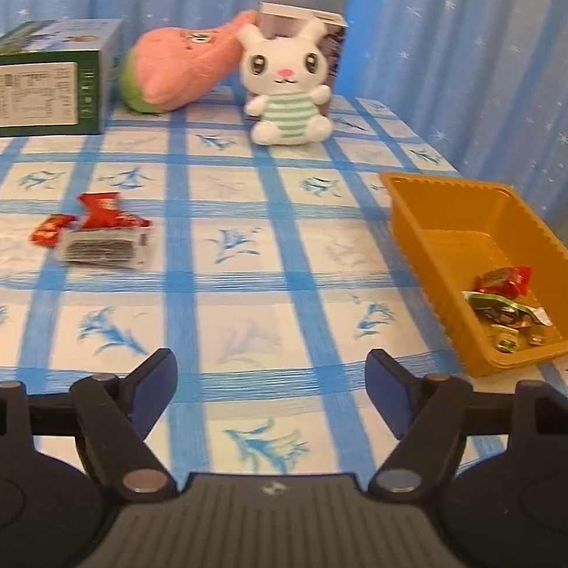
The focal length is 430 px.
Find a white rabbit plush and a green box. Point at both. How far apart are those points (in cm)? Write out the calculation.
White rabbit plush: at (285, 69), depth ≈ 56.8 cm
Green box: at (47, 77), depth ≈ 50.7 cm
Offset in the image plane ≈ 33.0 cm
Depth offset = 56.8 − 50.7 = 6.1 cm
Total distance = √(offset in the image plane² + depth offset²) = √(33.0² + 6.1²) = 33.6 cm
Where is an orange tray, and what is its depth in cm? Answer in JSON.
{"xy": [456, 229], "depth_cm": 53.8}
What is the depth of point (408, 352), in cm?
37.6
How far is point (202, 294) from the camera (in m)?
0.391
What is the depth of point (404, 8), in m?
0.782
